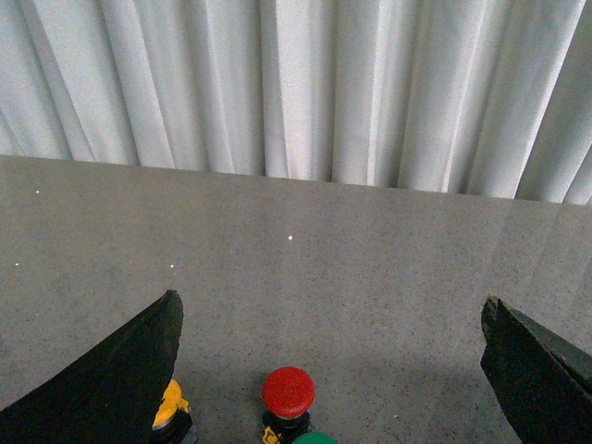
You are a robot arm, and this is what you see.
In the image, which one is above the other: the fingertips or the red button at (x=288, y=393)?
the fingertips
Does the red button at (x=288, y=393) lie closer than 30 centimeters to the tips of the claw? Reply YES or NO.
YES
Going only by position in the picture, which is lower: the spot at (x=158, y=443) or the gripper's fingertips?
the spot at (x=158, y=443)
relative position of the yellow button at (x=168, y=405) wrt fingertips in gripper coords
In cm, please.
left 10, down 17 and forward 8
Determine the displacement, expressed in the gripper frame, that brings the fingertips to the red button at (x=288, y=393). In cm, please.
left 1, down 17 and forward 9
